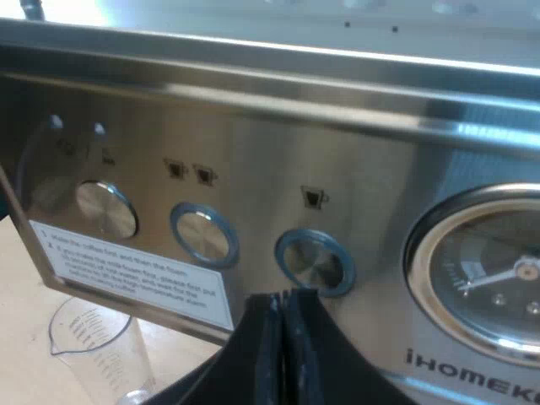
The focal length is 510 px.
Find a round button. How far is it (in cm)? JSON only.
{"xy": [102, 202], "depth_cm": 14.0}
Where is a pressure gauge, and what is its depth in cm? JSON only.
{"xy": [473, 259], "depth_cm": 10.5}
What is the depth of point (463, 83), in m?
0.084
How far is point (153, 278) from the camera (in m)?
0.154
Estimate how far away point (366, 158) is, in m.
0.098
